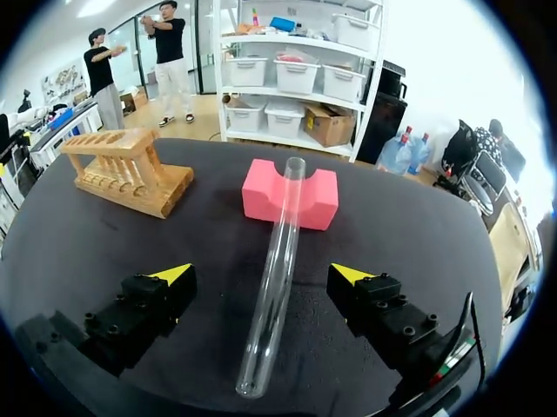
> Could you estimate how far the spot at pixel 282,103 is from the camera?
It's about 139.2 cm away.
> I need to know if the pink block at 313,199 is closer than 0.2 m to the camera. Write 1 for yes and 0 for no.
1
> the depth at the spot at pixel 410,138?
Maybe 128.6 cm.
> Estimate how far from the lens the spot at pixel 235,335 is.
Maybe 10.3 cm.
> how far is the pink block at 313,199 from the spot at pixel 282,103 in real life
Approximately 150.1 cm.
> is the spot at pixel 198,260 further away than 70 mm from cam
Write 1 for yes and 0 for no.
1
